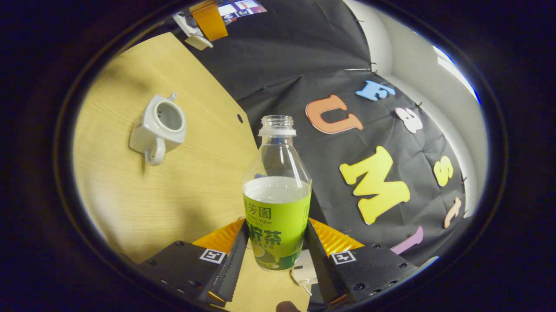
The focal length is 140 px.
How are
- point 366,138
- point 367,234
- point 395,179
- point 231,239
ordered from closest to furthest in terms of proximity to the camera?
point 231,239
point 367,234
point 395,179
point 366,138

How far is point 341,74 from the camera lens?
93.0 cm

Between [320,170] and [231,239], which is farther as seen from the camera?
[320,170]

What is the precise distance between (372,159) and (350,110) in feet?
1.280

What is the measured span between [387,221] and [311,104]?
858mm

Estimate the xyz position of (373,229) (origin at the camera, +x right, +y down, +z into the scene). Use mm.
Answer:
(423, 366, 421)

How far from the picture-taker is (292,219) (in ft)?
0.316

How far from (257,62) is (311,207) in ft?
3.325

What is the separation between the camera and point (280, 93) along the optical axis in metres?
0.902

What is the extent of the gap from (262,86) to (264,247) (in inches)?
40.46

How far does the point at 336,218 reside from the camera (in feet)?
1.641

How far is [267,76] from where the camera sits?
813mm

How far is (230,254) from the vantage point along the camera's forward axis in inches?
2.61

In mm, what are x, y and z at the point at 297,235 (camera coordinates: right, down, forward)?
(17, 79, 102)

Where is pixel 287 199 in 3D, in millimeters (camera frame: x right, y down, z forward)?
(7, 35, 94)

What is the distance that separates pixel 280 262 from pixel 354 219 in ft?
1.750

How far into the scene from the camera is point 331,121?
28.90 inches

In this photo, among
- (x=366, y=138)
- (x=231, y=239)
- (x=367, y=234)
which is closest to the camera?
(x=231, y=239)

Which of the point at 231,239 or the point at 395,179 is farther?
the point at 395,179

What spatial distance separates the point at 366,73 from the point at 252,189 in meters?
1.591

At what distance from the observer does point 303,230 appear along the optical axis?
10.9cm

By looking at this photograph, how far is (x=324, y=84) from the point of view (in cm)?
87.4
